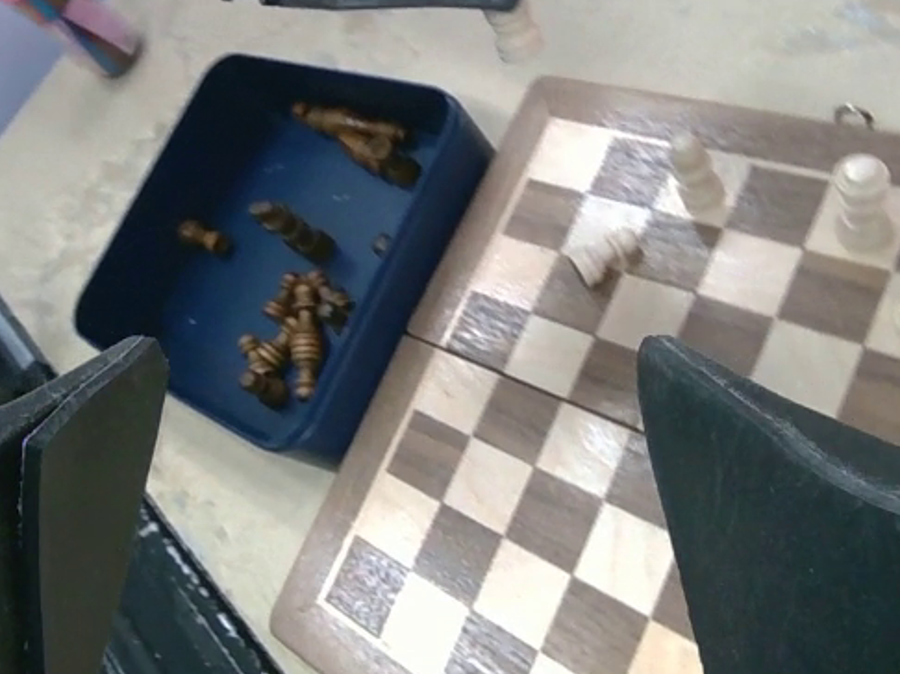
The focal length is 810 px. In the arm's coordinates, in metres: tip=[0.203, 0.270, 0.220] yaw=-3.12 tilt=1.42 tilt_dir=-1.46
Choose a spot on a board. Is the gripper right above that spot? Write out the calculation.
Board: at (534, 499)
Spot straight below the gripper: (664, 535)
Offset right in the picture ≈ -0.042 m
Offset up in the picture ≈ 0.013 m
Picture right, in the arm's axes = (cos(yaw), sin(yaw)) = (cos(-3.12), sin(-3.12)) = (-1.000, -0.022)
Picture up, in the arm's axes = (-sin(yaw), cos(yaw)) = (0.022, -1.000)
Move = offset right × picture right + offset up × picture up = -0.042 × (-1.000, -0.022) + 0.013 × (0.022, -1.000) = (0.042, -0.012) m
Target = tip + move = (0.203, 0.270) + (0.042, -0.012) = (0.245, 0.258) m
Length of the move = √(0.042² + (-0.012)²) = 0.044 m
Lined up (within 0.02 m)? 0.044 ≥ 0.02, so no
